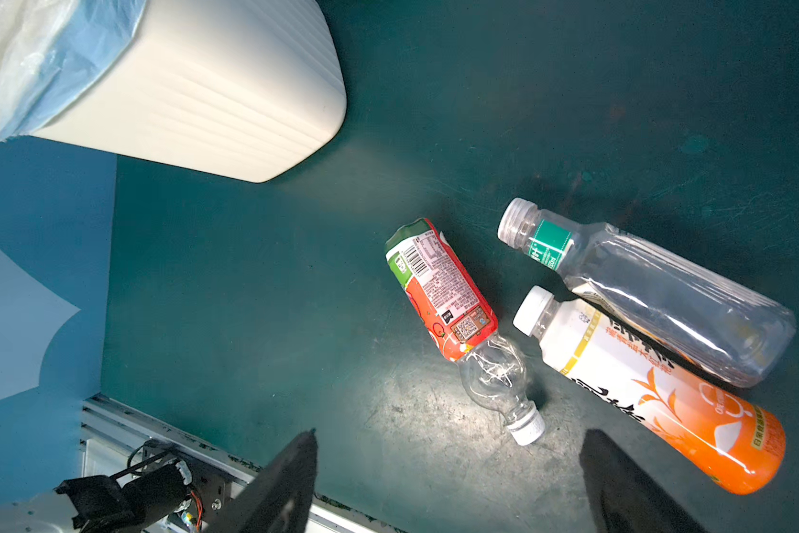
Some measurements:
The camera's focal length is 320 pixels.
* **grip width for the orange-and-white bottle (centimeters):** 4.9
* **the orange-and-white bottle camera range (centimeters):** 21.3
